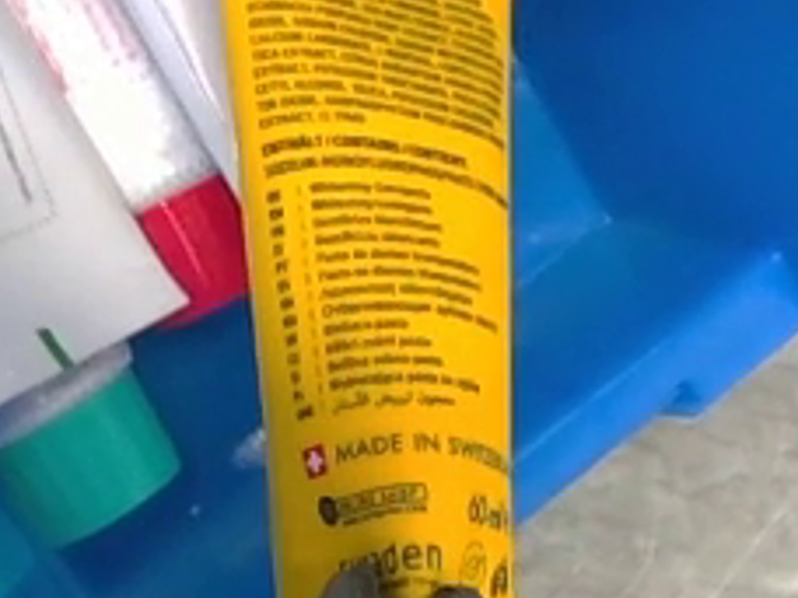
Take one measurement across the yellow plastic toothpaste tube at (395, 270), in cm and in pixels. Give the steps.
Actual span ~ 3.2 cm
Edge pixels: (253, 284), (510, 259)
Apparent span = sqrt((510 - 253)**2 + (284 - 259)**2) = 258 px
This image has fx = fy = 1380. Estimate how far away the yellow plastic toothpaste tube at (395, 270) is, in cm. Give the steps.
Depth = focal length * actual span / apparent span = 1380 * 3.2 / 258 = 17.1 cm
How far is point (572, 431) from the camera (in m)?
0.22
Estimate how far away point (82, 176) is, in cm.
20.0
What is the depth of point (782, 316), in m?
0.23
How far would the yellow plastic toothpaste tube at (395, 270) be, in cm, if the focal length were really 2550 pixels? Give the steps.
Depth = focal length * actual span / apparent span = 2550 * 3.2 / 258 = 31.6 cm
